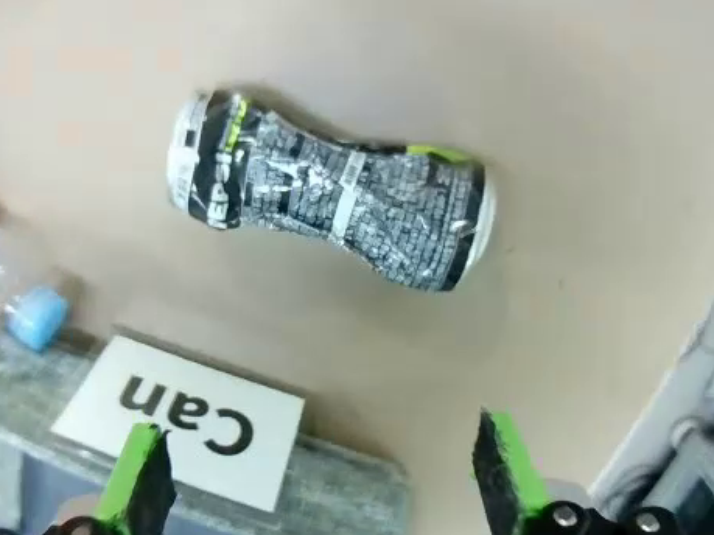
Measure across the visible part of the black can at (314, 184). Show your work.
Physical size ≈ 13.0 cm
Opposite edges: (171, 142), (488, 237)
Size in pixels = √((488 − 171)² + (237 − 142)²) = 331 px
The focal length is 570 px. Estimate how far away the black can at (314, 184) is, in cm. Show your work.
Distance = focal length × physical size / size in pixels = 570 × 13.0 / 331 = 22.4 cm
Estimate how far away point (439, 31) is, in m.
0.237
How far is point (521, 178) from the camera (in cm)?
25.6
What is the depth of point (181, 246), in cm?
28.5
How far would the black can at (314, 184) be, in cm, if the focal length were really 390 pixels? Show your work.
Distance = focal length × physical size / size in pixels = 390 × 13.0 / 331 = 15.3 cm
